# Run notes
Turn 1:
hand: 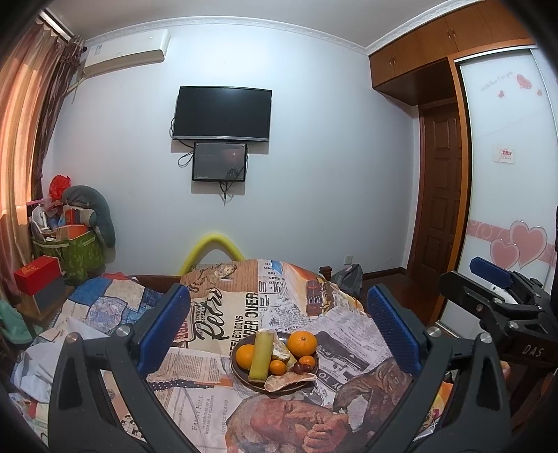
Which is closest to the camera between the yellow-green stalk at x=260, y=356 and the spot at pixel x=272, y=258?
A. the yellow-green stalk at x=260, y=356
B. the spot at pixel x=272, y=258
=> A
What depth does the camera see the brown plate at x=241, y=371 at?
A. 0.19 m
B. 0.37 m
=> B
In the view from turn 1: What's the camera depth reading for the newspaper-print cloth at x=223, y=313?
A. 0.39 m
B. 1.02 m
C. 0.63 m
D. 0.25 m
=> C
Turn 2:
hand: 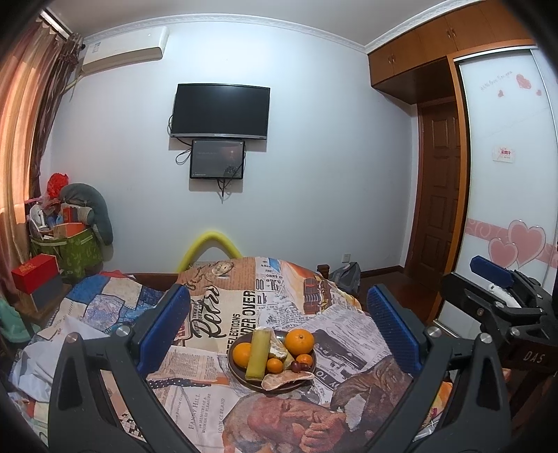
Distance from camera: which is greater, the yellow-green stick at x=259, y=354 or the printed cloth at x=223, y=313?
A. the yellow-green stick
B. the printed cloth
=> B
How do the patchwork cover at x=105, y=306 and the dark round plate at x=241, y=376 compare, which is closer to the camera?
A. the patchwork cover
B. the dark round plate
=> B
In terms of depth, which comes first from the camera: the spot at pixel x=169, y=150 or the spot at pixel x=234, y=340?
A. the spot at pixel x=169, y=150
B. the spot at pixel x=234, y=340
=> B
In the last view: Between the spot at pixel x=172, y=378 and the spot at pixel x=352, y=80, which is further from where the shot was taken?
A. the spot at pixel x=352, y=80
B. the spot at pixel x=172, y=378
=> A
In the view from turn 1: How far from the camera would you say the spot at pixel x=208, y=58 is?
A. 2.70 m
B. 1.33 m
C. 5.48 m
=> B
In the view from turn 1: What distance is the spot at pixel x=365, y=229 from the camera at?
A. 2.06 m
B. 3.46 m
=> A
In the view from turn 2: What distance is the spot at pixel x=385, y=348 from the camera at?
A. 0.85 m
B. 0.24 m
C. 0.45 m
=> C
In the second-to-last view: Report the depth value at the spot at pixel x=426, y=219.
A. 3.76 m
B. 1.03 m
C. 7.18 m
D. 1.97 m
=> D
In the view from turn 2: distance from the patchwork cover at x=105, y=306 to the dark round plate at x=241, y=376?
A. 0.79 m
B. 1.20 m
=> A
